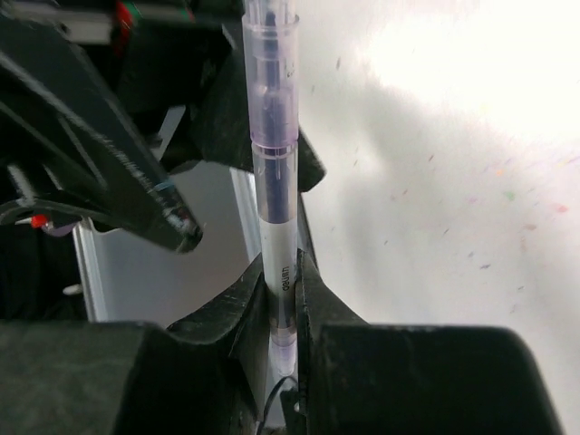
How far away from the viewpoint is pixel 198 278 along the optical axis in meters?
0.553

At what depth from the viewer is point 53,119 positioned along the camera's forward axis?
0.109 meters

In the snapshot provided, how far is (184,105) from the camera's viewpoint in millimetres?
179

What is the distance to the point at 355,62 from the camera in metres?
0.385

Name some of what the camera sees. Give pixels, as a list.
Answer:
- pale clear-grey pen (276, 207)

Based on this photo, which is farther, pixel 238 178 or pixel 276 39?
pixel 238 178

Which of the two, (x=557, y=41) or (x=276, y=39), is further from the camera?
(x=557, y=41)

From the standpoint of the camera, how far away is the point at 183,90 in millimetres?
168

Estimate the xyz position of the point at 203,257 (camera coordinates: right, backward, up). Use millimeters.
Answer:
(-142, -541, -64)

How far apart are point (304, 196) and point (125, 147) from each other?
34.3cm

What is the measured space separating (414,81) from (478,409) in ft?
1.214

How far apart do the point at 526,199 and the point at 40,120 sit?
34.3cm

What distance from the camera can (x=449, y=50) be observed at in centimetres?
33.3

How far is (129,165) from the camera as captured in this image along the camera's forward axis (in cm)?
9.8

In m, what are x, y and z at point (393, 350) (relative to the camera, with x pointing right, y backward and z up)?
(0.009, -0.033, -0.013)

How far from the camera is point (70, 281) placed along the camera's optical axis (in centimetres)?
94.9

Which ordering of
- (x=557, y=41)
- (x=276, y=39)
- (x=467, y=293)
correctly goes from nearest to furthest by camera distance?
(x=276, y=39) → (x=557, y=41) → (x=467, y=293)

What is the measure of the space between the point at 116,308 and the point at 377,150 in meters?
0.600
